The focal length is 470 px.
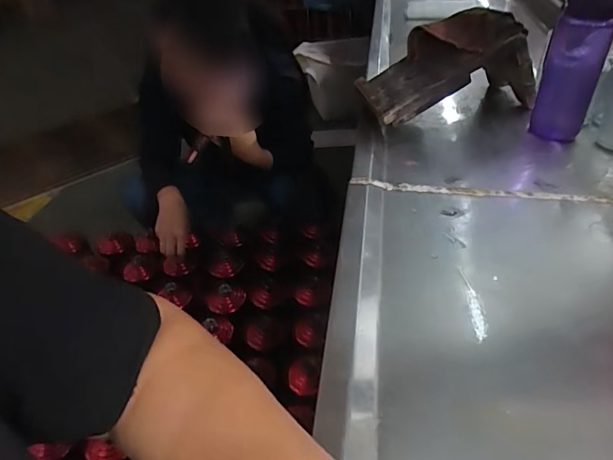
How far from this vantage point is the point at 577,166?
64.7cm

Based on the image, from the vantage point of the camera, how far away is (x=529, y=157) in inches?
26.84

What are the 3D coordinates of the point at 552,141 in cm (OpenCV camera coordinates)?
(36.8, -13.2, 66.8)

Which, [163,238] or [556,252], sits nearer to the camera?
[556,252]

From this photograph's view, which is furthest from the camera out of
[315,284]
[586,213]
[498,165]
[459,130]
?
[315,284]

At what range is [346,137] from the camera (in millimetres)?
2082

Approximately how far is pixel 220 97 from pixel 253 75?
15.4cm

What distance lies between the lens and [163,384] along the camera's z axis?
0.938 ft

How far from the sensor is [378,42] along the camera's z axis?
1.02 m

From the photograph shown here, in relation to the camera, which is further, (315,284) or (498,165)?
(315,284)

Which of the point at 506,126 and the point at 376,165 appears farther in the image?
the point at 506,126

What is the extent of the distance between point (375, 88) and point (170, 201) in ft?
1.79

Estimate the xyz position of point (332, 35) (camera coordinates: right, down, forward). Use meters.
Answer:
(0.139, -1.059, 2.475)

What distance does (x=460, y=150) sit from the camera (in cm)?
71.9

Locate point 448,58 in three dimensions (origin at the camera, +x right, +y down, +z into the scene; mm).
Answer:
(217, -264, 689)

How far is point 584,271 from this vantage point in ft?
2.19

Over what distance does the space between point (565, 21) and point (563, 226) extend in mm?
282

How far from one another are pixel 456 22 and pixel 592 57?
0.713 ft

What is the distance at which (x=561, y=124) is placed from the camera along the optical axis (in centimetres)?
65.5

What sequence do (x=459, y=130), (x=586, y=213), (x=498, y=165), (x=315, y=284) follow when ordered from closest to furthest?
(x=586, y=213)
(x=498, y=165)
(x=459, y=130)
(x=315, y=284)

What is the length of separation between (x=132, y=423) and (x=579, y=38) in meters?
0.67

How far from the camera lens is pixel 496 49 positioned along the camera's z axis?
663 millimetres

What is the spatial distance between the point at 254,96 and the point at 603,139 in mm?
773
